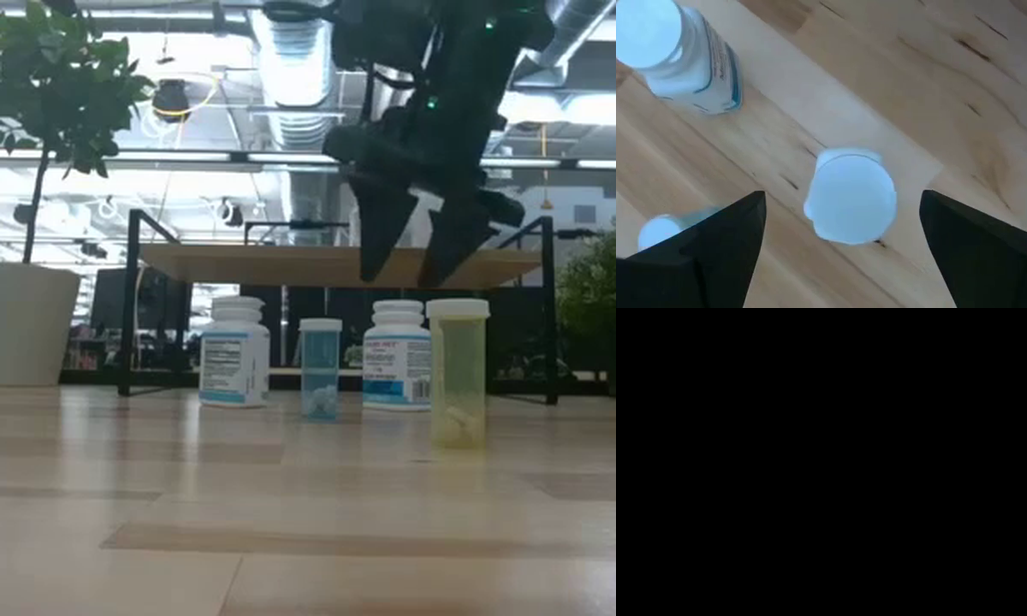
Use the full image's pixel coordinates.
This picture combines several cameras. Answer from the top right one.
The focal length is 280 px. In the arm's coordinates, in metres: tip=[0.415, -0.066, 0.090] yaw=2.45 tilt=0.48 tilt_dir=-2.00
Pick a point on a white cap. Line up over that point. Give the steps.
White cap: at (851, 195)
Going straight down, the gripper lands at: (847, 202)
Gap right in the image: about 0.002 m
Gap up in the image: about 0.003 m
Image right, in the arm's axes = (cos(yaw), sin(yaw)) = (cos(2.45), sin(2.45)) = (-0.770, 0.638)
Image up, in the arm's axes = (-sin(yaw), cos(yaw)) = (-0.638, -0.770)
Move = gap right * image right + gap up * image up = 0.002 * (-0.770, 0.638) + 0.003 * (-0.638, -0.770) = (-0.003, -0.001) m
Goal = tip + move = (0.415, -0.066) + (-0.003, -0.001) = (0.412, -0.067) m
Distance to move = sqrt((-0.003)^2 + (-0.001)^2) = 0.003 m
Already lined up (within 0.02 m)? 0.003 < 0.02, so yes
